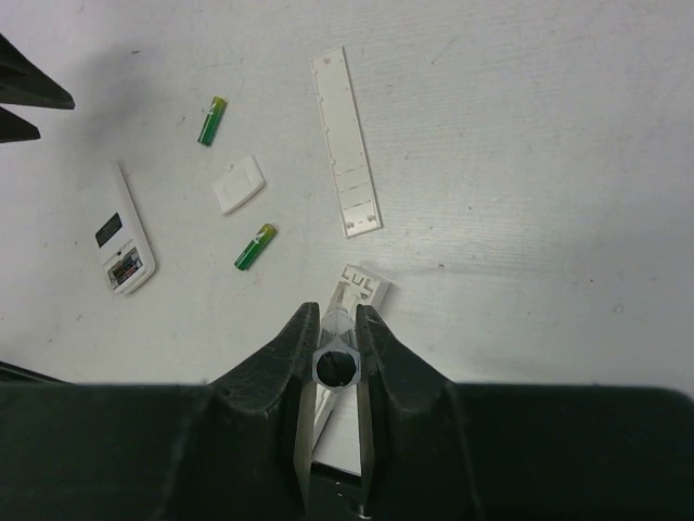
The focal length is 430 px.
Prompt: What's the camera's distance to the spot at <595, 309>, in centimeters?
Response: About 23.9 cm from the camera.

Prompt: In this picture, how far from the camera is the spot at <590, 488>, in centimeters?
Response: Depth: 2.9 cm.

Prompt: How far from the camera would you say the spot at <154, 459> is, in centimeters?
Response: Maybe 3.0 cm.

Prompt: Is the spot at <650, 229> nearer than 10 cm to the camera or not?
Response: No

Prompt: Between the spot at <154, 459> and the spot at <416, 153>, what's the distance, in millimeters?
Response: Estimated: 284 mm.

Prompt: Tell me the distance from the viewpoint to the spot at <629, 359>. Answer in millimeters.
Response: 230 mm, roughly.

